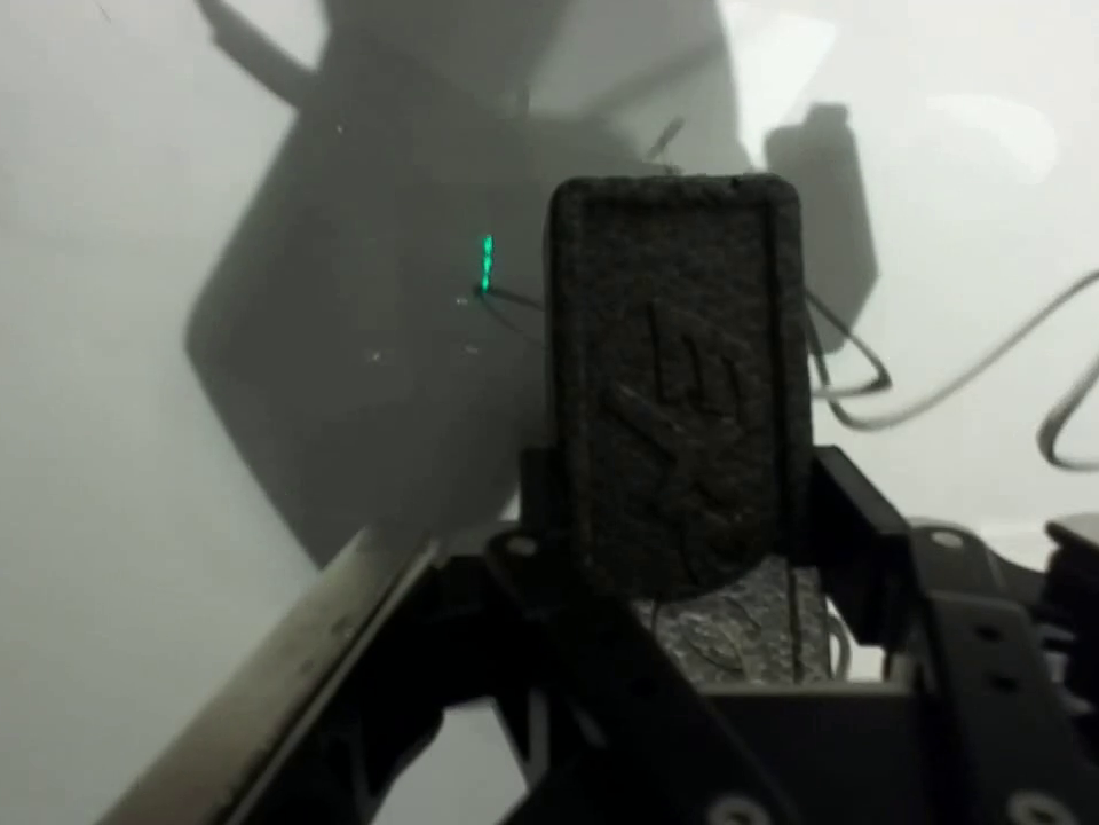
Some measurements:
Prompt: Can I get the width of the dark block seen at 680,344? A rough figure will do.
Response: That'd be about 5 cm.

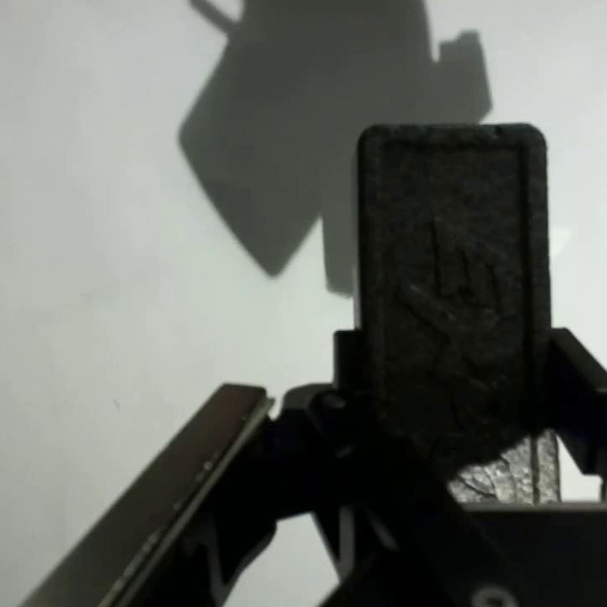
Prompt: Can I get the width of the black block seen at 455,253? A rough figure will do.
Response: That'd be about 5 cm.

